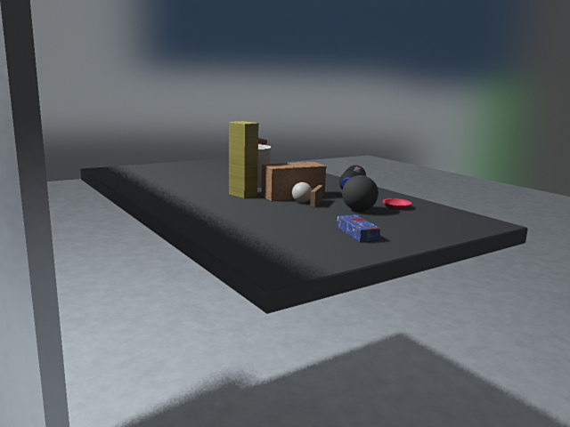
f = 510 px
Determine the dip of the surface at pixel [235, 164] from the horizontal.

90°

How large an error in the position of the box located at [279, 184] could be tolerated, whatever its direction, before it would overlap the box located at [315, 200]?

1.8 centimetres

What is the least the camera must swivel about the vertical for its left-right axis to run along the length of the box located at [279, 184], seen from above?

25°

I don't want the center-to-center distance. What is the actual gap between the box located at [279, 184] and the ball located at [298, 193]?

0.6 centimetres

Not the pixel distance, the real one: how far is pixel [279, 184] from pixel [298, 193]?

4.7 centimetres

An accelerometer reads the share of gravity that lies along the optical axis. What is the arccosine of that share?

75°

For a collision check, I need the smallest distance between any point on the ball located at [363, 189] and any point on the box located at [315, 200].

4.9 centimetres

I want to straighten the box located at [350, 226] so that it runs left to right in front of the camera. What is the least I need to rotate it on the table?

70°

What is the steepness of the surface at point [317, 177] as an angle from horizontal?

90°

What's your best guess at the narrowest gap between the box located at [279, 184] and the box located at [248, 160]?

0.8 centimetres

